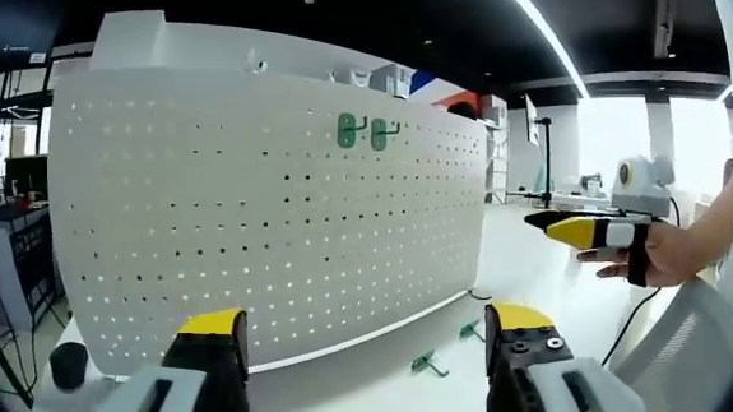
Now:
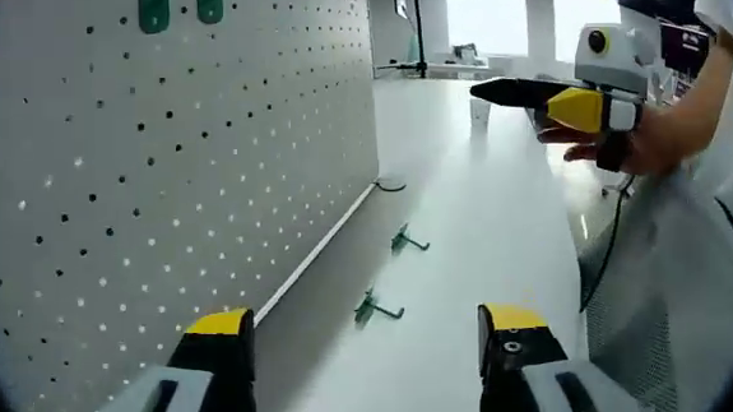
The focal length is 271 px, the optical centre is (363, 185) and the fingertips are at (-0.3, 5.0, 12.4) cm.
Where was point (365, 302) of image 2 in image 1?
[423, 358]
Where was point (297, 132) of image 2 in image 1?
[418, 233]
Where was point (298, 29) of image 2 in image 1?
[432, 162]
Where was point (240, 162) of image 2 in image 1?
[375, 241]
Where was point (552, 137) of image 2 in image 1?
[589, 257]
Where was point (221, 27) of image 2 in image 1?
[383, 154]
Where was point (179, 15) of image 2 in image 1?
[360, 141]
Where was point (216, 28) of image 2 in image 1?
[380, 154]
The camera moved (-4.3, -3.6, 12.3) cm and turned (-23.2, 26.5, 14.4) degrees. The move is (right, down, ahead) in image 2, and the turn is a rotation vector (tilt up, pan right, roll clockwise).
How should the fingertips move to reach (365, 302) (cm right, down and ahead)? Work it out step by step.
Same point in image 1: (423, 358)
Lens distortion: too large to triangulate
Depth ≈ 26.6 cm
Right of the camera ≈ 0.2 cm
Down from the camera ≈ 12.3 cm
Offset = (right, down, depth) - fingertips = (0.2, 12.3, 26.6) - (-0.3, 5.0, 12.4) = (0.5, 7.3, 14.2) cm
Would closing now pinch that exact spot? no
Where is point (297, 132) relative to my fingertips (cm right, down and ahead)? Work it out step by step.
Same point in image 1: (418, 233)
Lens distortion: too large to triangulate
Depth ≈ 28.8 cm
Right of the camera ≈ -7.3 cm
Down from the camera ≈ -5.9 cm
Offset = (right, down, depth) - fingertips = (-7.3, -5.9, 28.8) - (-0.3, 5.0, 12.4) = (-7.0, -10.9, 16.4) cm
Would closing now pinch that exact spot? no
